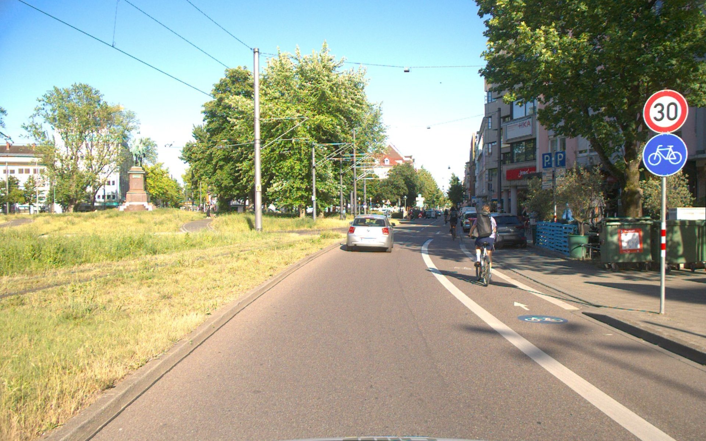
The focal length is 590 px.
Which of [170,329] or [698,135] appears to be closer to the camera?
[170,329]

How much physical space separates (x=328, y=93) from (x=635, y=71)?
3859 centimetres

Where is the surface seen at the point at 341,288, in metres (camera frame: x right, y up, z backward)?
(-0.37, -1.41, -12.26)

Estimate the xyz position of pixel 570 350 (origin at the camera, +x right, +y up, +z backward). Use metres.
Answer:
(2.47, -1.49, -6.95)

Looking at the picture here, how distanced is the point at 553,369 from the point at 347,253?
52.9ft

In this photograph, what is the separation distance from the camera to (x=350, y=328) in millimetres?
7929

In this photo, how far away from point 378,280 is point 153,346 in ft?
26.8

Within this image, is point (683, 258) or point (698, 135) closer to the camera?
point (683, 258)

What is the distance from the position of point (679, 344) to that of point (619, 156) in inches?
1160

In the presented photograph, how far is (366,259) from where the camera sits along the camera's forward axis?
775 inches

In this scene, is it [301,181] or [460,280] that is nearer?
[460,280]

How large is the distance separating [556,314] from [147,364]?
641cm

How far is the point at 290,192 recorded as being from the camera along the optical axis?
67326mm

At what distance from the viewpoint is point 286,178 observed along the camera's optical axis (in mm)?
56031

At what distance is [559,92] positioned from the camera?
18.1 m

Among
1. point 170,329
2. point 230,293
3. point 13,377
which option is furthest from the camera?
point 230,293

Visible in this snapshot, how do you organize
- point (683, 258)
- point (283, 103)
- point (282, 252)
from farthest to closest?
1. point (283, 103)
2. point (282, 252)
3. point (683, 258)

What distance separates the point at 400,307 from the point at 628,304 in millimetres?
3965

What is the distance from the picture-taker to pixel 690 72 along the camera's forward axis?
16733 millimetres

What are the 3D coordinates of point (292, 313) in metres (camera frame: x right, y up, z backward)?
(-1.02, -1.41, -9.09)

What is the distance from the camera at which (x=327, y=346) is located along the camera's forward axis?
6874 mm

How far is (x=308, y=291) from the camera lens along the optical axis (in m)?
11.7

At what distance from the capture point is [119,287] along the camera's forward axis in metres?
11.3
